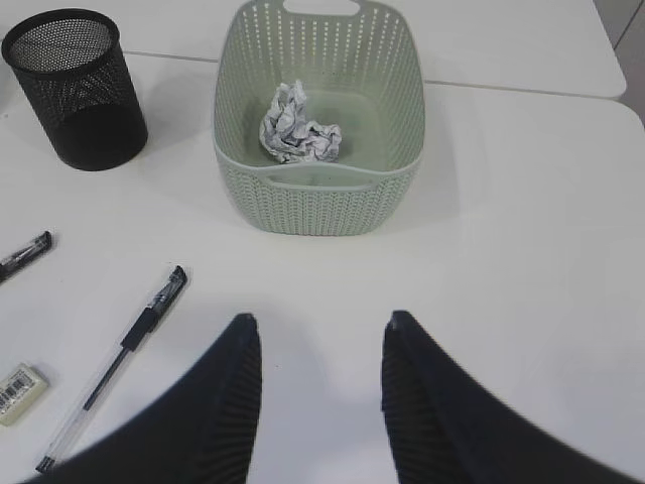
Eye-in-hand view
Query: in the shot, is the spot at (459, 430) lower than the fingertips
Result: Yes
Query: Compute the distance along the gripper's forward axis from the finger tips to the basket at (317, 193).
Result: About 211 mm
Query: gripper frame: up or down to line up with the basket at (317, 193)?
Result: Down
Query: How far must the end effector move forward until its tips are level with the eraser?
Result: About 142 mm
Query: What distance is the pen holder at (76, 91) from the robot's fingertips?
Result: About 327 mm
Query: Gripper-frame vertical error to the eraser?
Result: Down 149 mm
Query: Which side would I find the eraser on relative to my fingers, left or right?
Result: Left
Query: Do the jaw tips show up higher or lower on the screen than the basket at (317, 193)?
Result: Lower
